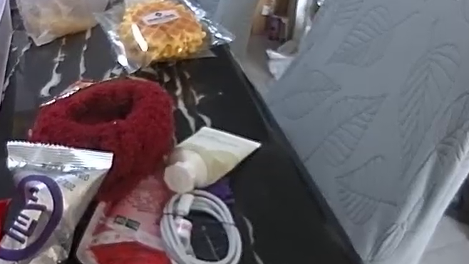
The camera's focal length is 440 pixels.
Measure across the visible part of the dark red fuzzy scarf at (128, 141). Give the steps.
True span ≈ 7.5 cm
Endpoints: (73, 93), (159, 167)
Span in pixels = √((159 − 73)² + (167 − 93)²) = 113 px
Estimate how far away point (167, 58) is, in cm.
45.4
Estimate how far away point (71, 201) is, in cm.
22.7
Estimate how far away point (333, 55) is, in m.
0.67
